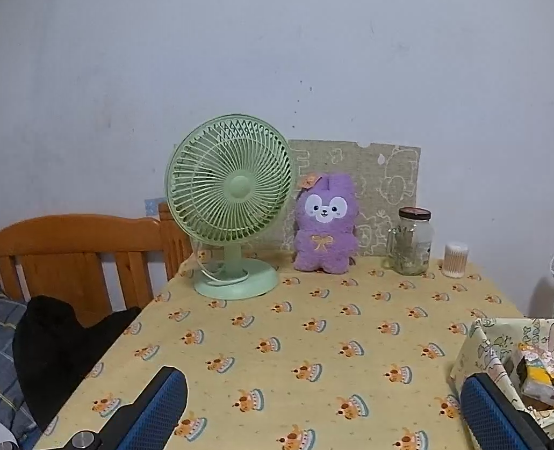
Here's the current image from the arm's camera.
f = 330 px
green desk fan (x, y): [232, 207]
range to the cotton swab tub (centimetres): 65.6
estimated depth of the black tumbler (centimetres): not visible
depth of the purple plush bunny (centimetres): 69.3
